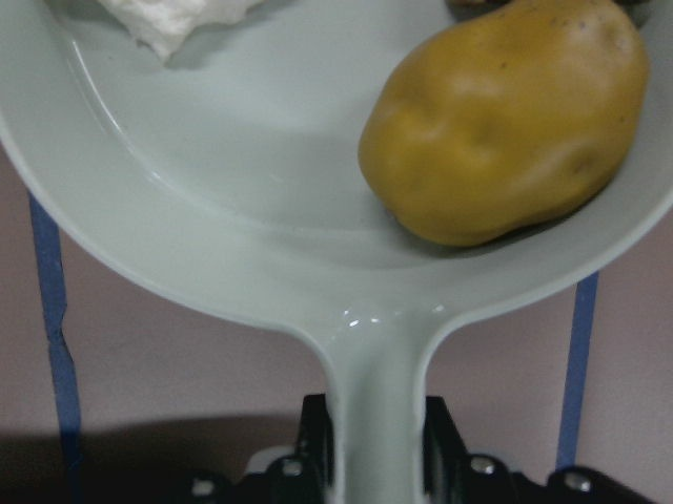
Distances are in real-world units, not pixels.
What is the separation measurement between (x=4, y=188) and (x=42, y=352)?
0.071 metres

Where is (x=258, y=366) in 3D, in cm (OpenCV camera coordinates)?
(-3.6, 5.2, 22.1)

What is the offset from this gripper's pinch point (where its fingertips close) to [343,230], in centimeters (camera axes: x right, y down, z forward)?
(-1.0, -6.6, 2.1)

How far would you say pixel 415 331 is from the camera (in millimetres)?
139

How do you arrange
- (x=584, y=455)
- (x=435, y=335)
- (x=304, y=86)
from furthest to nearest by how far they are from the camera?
(x=584, y=455) > (x=304, y=86) > (x=435, y=335)

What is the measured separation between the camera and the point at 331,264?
6.62 inches

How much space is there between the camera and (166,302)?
212mm

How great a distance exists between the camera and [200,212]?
0.177 m

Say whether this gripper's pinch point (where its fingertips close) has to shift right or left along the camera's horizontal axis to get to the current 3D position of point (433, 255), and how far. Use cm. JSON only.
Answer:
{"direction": "right", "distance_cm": 2.0}

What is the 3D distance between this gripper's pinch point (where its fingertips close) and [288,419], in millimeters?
79

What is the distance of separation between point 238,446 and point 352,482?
0.382 ft

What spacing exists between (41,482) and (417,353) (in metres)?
0.199

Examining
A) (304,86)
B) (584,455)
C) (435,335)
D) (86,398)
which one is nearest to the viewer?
(435,335)

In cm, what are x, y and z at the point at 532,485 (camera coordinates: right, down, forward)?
(4.5, 5.4, 11.3)

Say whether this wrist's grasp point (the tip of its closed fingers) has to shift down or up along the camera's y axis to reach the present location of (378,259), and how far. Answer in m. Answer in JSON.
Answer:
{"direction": "up", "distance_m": 0.055}

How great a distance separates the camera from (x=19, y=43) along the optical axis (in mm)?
139

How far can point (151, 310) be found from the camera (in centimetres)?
21.2

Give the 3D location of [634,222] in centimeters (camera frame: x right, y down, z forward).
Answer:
(7.8, -0.8, 12.9)

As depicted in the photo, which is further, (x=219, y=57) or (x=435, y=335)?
(x=219, y=57)

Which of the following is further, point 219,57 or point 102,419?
point 102,419

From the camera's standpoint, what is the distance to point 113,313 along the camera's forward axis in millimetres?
211

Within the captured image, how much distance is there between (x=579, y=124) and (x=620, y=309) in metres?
0.140

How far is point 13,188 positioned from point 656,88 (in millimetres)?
235

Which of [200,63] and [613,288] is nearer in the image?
[200,63]

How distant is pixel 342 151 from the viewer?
0.183 metres

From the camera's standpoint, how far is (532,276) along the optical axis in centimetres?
13.7

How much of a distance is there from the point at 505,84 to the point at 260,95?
8.9cm
